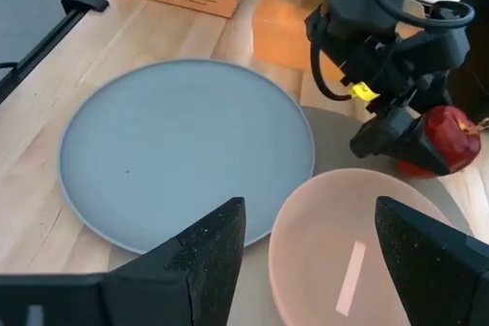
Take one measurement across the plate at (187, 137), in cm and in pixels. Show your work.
True span ≈ 26.6 cm
Opposite edges: (58, 165), (313, 144)
Span in the image = √((313 - 58)² + (165 - 144)²) = 256 px
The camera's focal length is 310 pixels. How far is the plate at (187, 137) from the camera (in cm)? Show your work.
Distance = focal length × true span / span in the image = 310 × 26.6 / 256 = 32.2 cm
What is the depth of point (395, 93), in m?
0.313
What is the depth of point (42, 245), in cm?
26.3
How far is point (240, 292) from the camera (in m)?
0.272
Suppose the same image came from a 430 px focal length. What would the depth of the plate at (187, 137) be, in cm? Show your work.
Distance = focal length × true span / span in the image = 430 × 26.6 / 256 = 44.7 cm
